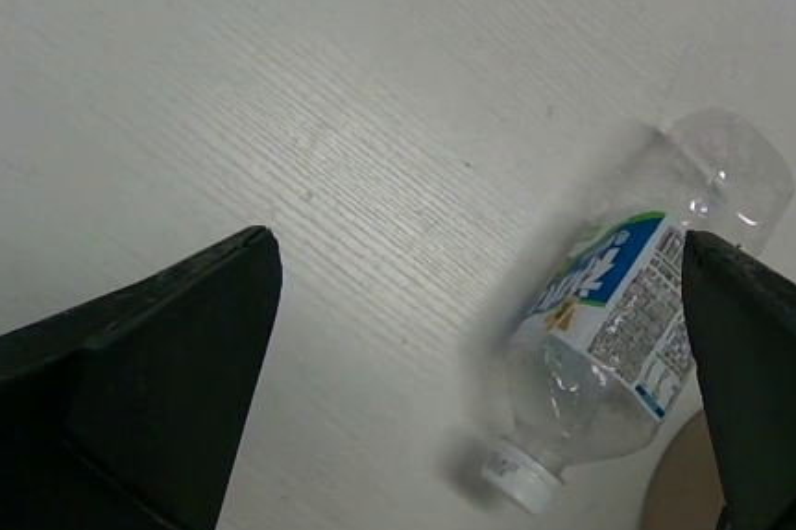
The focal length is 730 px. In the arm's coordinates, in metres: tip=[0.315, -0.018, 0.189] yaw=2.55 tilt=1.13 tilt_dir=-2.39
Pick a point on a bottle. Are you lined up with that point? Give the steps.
Bottle: pixel (597, 357)
Where the gripper would land if it went straight down: (313, 278)
Gap right in the image ≈ 0.099 m
Gap up in the image ≈ -0.031 m
Image right, in the arm's axes = (cos(yaw), sin(yaw)) = (cos(2.55), sin(2.55)) = (-0.830, 0.558)
Image up, in the arm's axes = (-sin(yaw), cos(yaw)) = (-0.558, -0.830)
Move = gap right · image right + gap up · image up = 0.099 · (-0.830, 0.558) + (-0.031) · (-0.558, -0.830) = (-0.065, 0.081) m
Target = tip + move = (0.315, -0.018) + (-0.065, 0.081) = (0.250, 0.063) m
Distance to move = √((-0.065)² + 0.081²) = 0.104 m
Lined up (within 0.02 m)? 0.104 ≥ 0.02, so no
